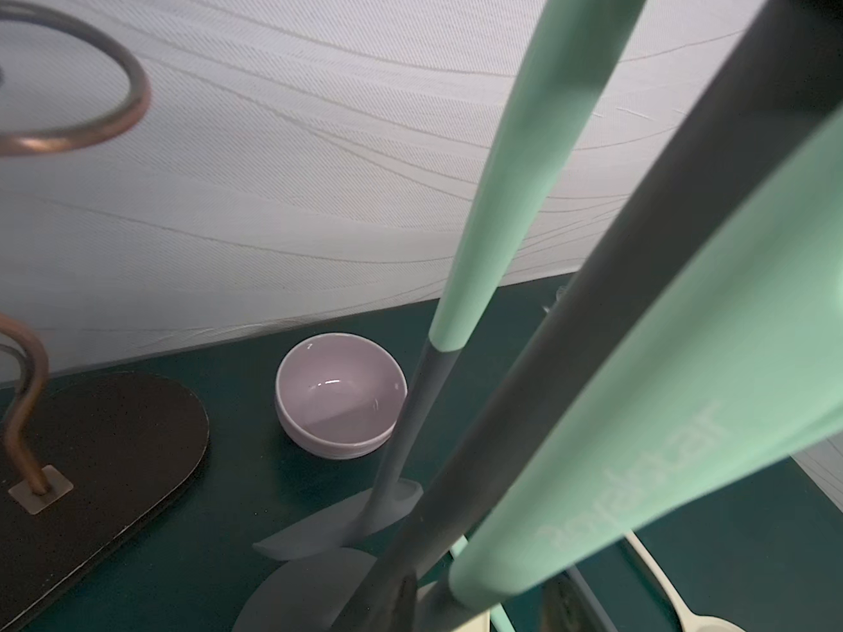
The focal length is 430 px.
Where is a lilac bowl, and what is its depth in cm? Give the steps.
Location: (339, 395)
Endpoints: (315, 454), (358, 336)
Span in the image = sqrt((358 - 315)**2 + (454 - 336)**2) = 126 px
Physical span ~ 11.4 cm
Depth = focal length * physical span / span in the image = 430 * 11.4 / 126 = 38.9 cm
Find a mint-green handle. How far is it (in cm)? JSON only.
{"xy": [548, 95], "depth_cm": 8.6}
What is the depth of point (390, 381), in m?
0.415
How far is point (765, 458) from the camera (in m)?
0.064
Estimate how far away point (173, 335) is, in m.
0.403
